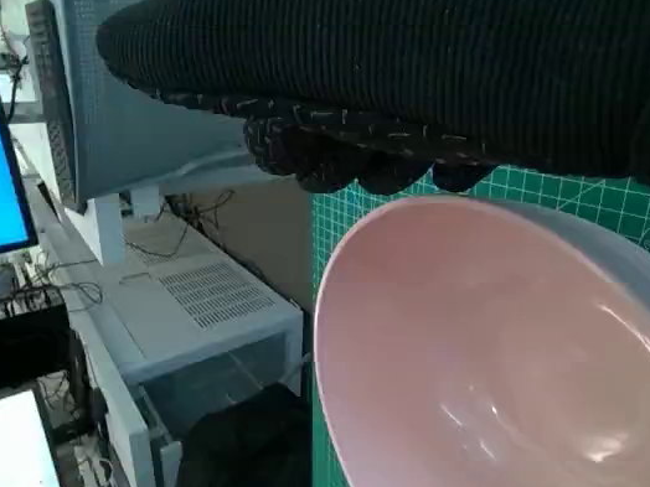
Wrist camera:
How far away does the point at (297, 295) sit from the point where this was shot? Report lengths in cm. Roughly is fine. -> Roughly 211 cm.
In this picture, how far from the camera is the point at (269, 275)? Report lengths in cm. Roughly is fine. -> Roughly 227 cm.
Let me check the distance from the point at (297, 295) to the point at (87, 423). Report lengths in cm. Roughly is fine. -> Roughly 95 cm.
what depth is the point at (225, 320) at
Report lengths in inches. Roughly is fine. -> Roughly 78 in.
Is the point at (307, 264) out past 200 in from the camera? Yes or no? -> No.
